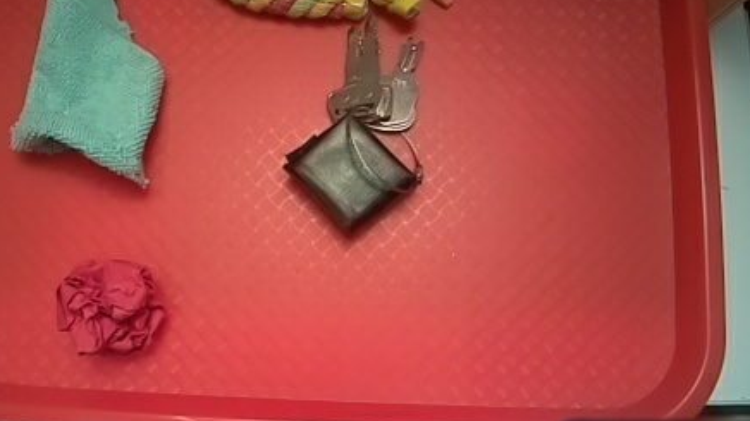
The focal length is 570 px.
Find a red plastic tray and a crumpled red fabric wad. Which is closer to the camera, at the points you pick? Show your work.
Red plastic tray: at (547, 368), depth: about 28.6 cm
Crumpled red fabric wad: at (112, 305), depth: about 25.8 cm
Compare the depths: 25.8 < 28.6
Closer to the camera: crumpled red fabric wad
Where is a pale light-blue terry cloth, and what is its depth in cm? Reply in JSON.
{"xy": [86, 76], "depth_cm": 29.9}
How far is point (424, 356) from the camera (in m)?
0.289
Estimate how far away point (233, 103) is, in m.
0.305
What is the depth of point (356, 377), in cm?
28.9
